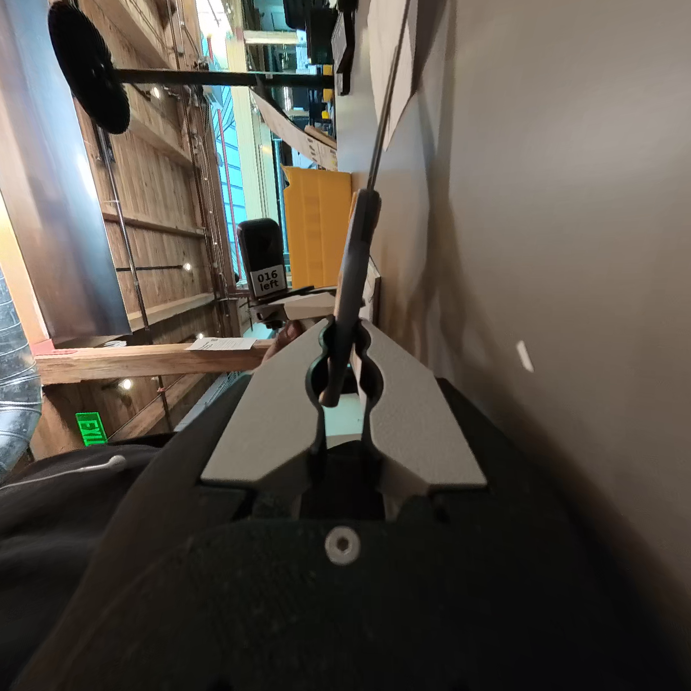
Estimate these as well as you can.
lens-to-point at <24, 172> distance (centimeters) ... 174.5
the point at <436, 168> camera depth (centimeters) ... 14.0
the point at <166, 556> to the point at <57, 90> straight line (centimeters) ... 275.1
